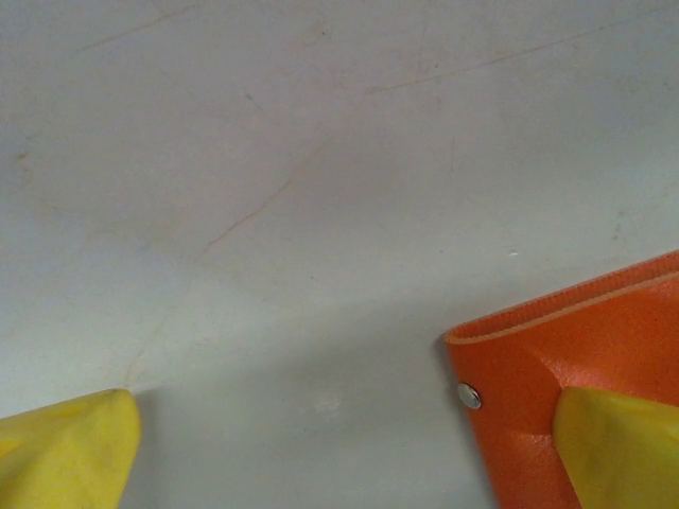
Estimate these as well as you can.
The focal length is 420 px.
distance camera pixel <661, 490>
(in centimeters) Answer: 6 cm
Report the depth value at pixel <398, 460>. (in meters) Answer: 0.11 m
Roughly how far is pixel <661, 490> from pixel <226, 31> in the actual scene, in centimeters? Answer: 11 cm
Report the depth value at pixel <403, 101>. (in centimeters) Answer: 9 cm
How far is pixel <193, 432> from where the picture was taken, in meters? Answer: 0.10 m
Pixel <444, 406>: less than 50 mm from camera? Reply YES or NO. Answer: NO
